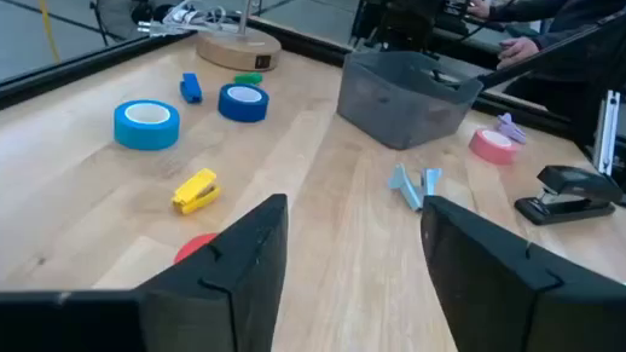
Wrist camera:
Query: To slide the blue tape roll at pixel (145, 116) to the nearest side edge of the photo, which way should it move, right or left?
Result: Left.
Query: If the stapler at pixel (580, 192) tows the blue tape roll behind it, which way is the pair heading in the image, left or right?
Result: Right.
